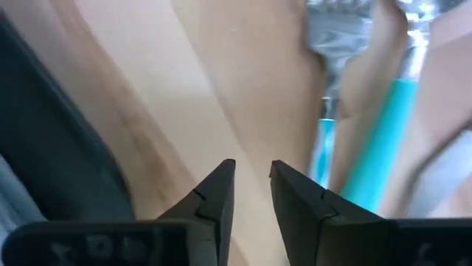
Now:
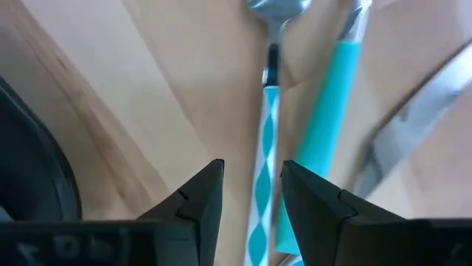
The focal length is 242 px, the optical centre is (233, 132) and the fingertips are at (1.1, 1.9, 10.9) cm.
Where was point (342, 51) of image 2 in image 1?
[398, 88]
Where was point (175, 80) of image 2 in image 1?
[227, 101]
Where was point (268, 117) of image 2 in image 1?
[322, 146]
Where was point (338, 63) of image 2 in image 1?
[395, 100]
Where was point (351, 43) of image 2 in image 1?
[407, 82]
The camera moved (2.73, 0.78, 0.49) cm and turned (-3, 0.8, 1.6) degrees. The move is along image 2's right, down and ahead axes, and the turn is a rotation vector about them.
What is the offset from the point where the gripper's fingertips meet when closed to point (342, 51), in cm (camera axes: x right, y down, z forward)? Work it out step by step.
In image 1: (398, 88)
Lens distortion: small
Without the rotation = (398, 88) rotated by (3, -0.8, -1.6) degrees = (393, 71)
Parallax in x = 393 − 342 = 51 px
Pixels from centre = 393 − 233 = 160 px
Depth = (focal length × move right − pixels from centre × move ahead) ÷ parallax = (242 × 2.73 − 160 × 0.49) ÷ 51 = (660.66 − 78.4) ÷ 51 = 582.26 ÷ 51 = 11.4 cm
Right of the camera = (x − centre x) × depth ÷ focal length = (342 − 233) × 11.4 ÷ 242 = 5.1 cm
Down from the camera = (y − centre y) × depth ÷ focal length = (51 − 132) × 11.4 ÷ 242 = -3.8 cm
From the fingertips = (right, down, depth) − fingertips = (5.1, -3.8, 11.4) − (1.1, 1.9, 10.9) = (4.0, -5.7, 0.5) cm
If I closed now, would that point be between the fingertips? no
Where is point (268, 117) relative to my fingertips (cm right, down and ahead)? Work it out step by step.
In image 1: (322, 146)
Lens distortion: small
Without the rotation = (322, 146) rotated by (3, -0.8, -1.6) degrees = (318, 131)
Parallax in x = 318 − 268 = 50 px
Pixels from centre = 318 − 233 = 85 px
Depth = (focal length × move right − pixels from centre × move ahead) ÷ parallax = (242 × 2.73 − 85 × 0.49) ÷ 50 = (660.66 − 41.65) ÷ 50 = 619.01 ÷ 50 = 12.4 cm
Right of the camera = (x − centre x) × depth ÷ focal length = (268 − 233) × 12.4 ÷ 242 = 1.8 cm
Down from the camera = (y − centre y) × depth ÷ focal length = (117 − 132) × 12.4 ÷ 242 = -0.8 cm
From the fingertips = (right, down, depth) − fingertips = (1.8, -0.8, 12.4) − (1.1, 1.9, 10.9) = (0.7, -2.7, 1.5) cm
If I closed now, would that point be between the fingertips? no
